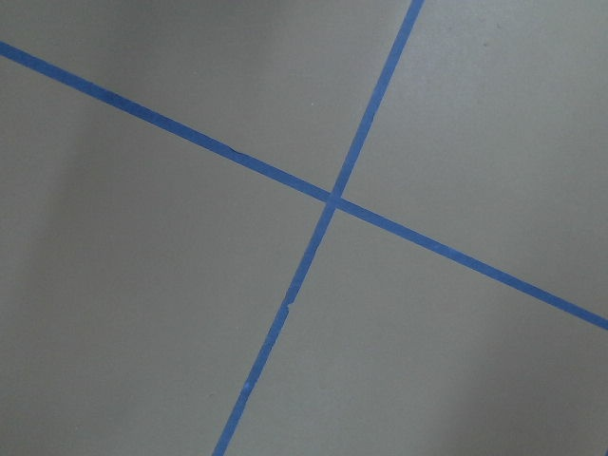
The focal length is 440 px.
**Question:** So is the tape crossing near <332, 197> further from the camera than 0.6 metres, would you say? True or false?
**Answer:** False

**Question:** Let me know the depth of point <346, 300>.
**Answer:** 0.406 metres

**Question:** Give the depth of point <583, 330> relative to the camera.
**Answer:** 0.450 metres

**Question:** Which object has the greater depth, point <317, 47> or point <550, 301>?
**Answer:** Point <550, 301>

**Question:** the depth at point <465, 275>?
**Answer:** 0.423 metres

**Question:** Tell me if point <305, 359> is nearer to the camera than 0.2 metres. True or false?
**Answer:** False

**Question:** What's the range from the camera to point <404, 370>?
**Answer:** 0.423 metres

